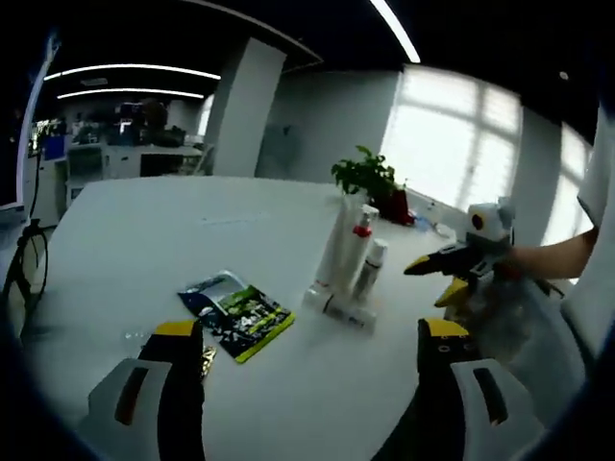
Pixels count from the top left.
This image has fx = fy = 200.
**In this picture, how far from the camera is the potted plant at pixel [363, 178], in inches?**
approximately 40.1in

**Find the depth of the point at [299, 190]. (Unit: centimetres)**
approximately 120.5cm

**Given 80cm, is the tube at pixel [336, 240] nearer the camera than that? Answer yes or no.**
yes

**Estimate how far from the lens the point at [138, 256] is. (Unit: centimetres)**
approximately 28.6cm

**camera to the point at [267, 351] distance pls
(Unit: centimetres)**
approximately 22.1cm

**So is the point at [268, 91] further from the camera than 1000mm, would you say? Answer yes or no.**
yes

